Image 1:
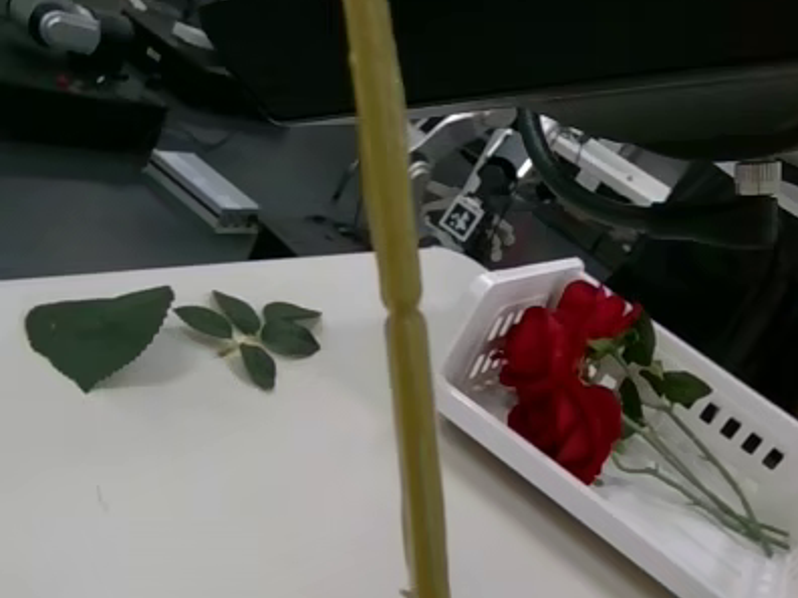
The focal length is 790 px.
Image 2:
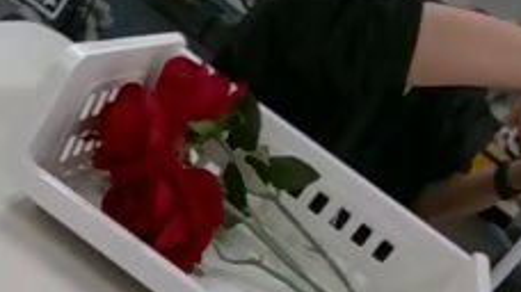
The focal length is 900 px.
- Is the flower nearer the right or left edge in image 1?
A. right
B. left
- A
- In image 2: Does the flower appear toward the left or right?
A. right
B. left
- B
